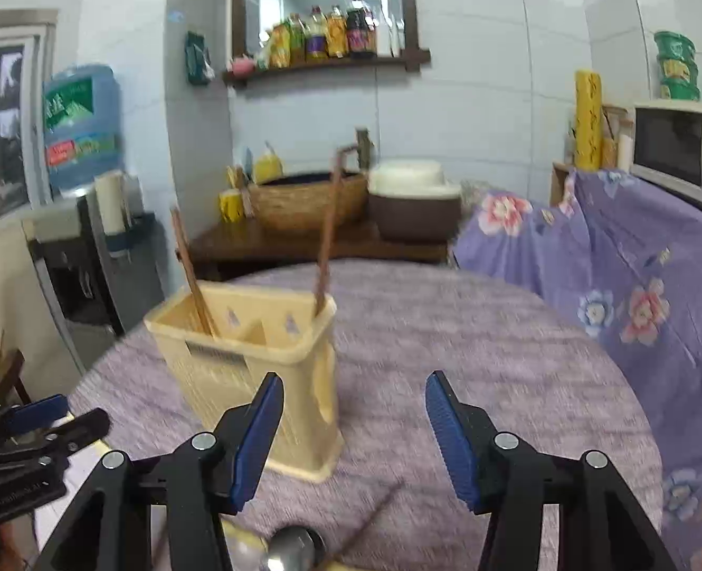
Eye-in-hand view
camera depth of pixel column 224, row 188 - 1.155 m
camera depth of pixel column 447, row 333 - 0.441 m
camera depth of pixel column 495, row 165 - 1.082 m
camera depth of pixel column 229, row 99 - 1.095 m
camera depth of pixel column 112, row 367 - 0.394 m
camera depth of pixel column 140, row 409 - 0.326 m
